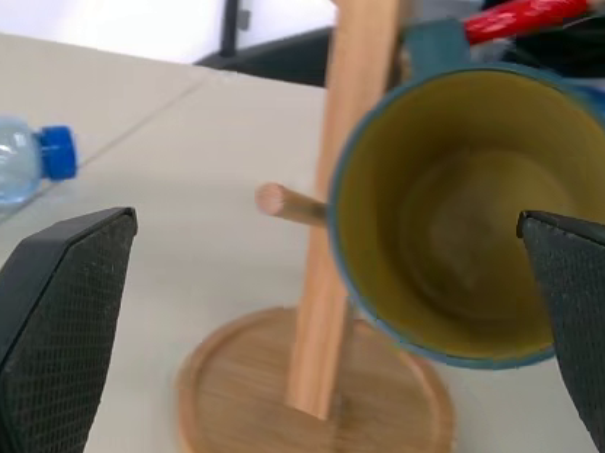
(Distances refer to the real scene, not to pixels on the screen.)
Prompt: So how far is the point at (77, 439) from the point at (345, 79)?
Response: 5.6 in

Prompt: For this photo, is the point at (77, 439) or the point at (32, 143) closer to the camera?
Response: the point at (77, 439)

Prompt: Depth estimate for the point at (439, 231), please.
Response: 7.4 in

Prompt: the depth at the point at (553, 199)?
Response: 6.8 in

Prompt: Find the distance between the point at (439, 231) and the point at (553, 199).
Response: 1.4 in

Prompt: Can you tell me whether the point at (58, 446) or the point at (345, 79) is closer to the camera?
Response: the point at (58, 446)

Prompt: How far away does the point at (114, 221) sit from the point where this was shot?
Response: 3.6 in

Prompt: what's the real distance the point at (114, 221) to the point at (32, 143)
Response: 13.2 in

